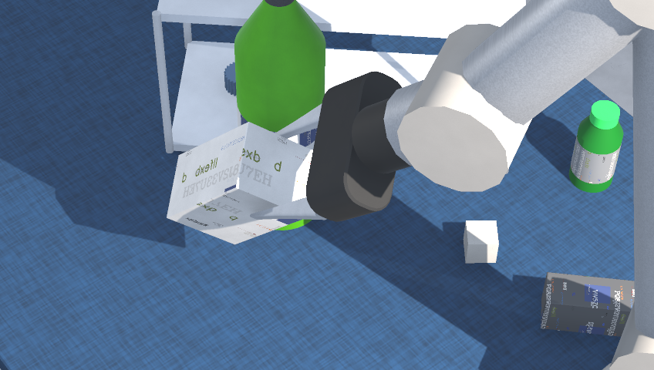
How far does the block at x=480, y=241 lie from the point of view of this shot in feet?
about 5.0 ft
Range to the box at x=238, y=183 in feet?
about 4.5 ft
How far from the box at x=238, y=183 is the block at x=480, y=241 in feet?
about 1.0 ft
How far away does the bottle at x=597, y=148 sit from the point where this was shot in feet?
about 5.1 ft
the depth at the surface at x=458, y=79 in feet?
about 3.7 ft
